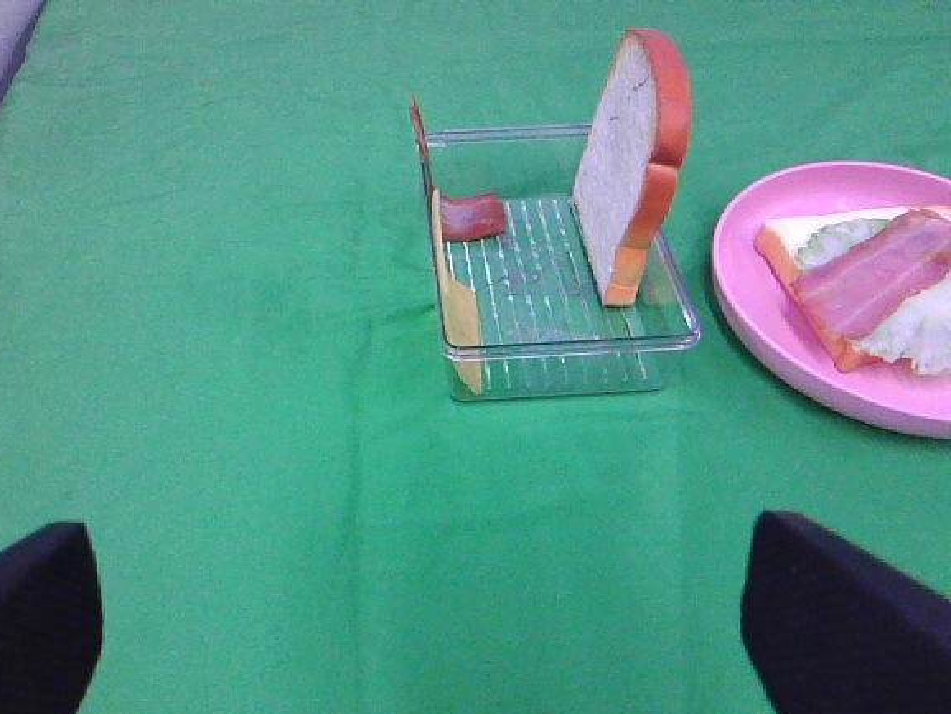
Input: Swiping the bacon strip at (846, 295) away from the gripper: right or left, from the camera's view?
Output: right
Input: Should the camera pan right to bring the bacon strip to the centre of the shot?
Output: yes
